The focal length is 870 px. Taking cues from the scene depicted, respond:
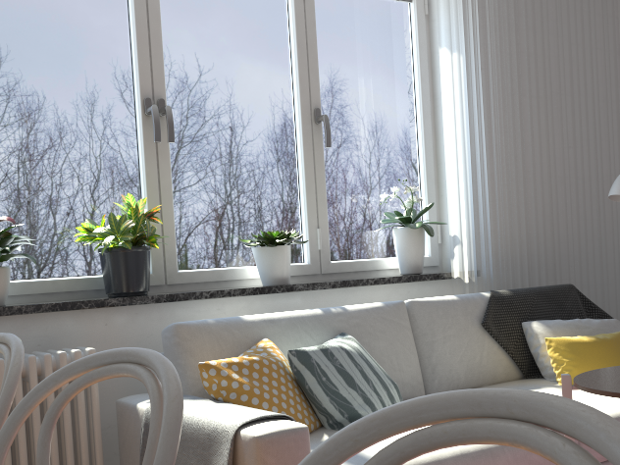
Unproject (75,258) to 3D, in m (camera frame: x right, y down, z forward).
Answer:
(-0.90, 0.10, 3.34)

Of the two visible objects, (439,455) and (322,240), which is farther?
(322,240)

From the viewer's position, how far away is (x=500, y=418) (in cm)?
58

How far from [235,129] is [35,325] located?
1.26m

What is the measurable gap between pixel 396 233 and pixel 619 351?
3.70 feet

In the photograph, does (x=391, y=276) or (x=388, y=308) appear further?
(x=391, y=276)

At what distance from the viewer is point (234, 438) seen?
224cm

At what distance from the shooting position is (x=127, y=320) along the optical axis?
125 inches

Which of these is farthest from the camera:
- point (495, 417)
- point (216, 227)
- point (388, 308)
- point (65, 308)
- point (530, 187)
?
point (530, 187)

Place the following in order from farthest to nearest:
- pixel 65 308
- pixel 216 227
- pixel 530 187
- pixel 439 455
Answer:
pixel 530 187
pixel 216 227
pixel 65 308
pixel 439 455

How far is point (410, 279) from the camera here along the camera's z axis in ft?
12.8

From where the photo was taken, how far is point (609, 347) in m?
3.47

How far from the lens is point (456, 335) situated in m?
3.55

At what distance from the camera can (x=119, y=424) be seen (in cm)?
291

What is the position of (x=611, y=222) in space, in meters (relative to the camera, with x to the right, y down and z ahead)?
(1.61, -0.05, 4.63)

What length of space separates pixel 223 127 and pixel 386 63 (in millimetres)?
978

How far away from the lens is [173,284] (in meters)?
3.53

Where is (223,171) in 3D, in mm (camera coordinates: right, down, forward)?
(-368, -259, 3727)

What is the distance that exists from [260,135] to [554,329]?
1.52 metres

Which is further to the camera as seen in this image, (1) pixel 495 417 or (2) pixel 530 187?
(2) pixel 530 187

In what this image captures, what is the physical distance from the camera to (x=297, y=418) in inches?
107

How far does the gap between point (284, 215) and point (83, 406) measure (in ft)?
4.55

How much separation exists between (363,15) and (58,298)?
199cm
